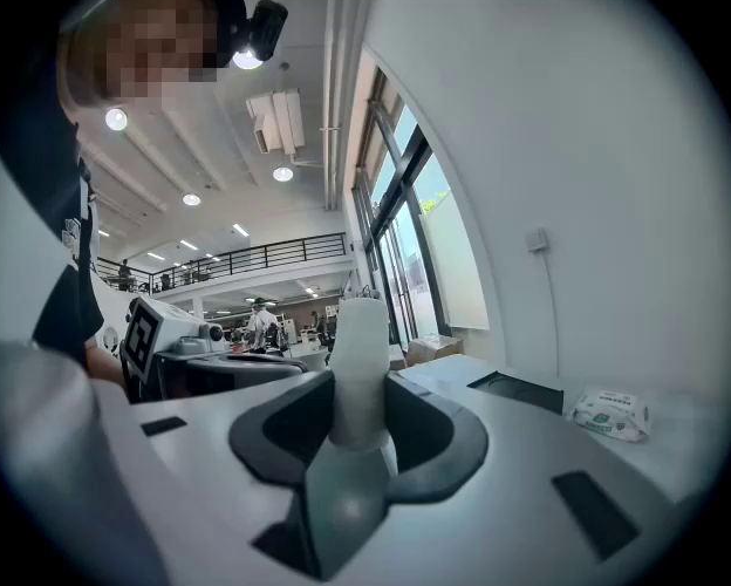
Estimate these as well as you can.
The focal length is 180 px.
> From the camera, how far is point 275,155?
~3.65 m
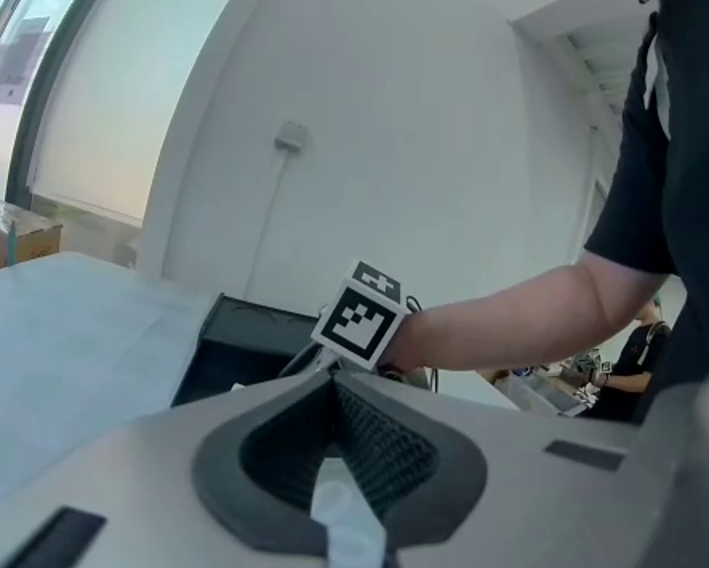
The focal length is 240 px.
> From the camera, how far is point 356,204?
~0.82 m
